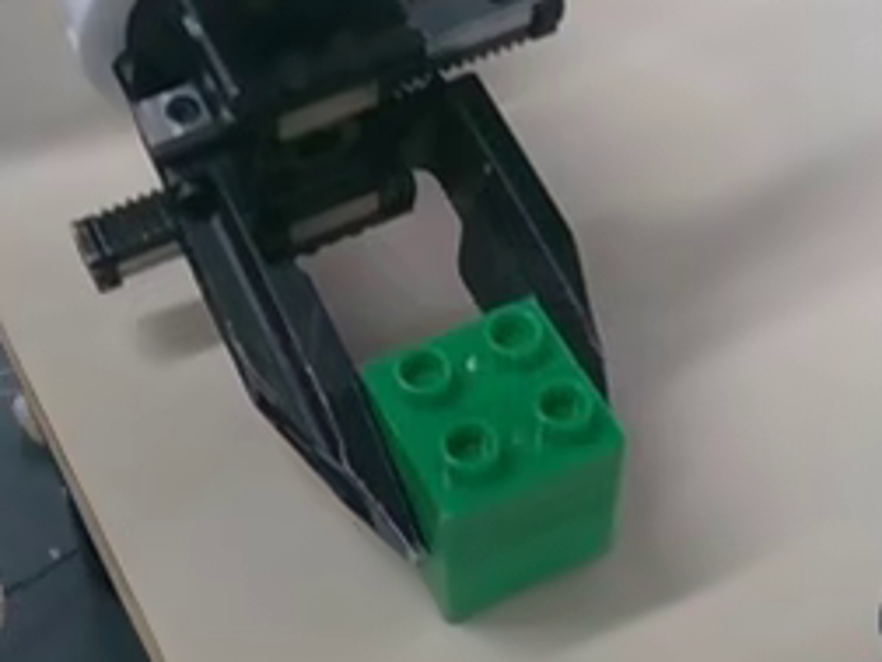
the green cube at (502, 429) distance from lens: 21.0 centimeters
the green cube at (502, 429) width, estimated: 3.3 centimeters
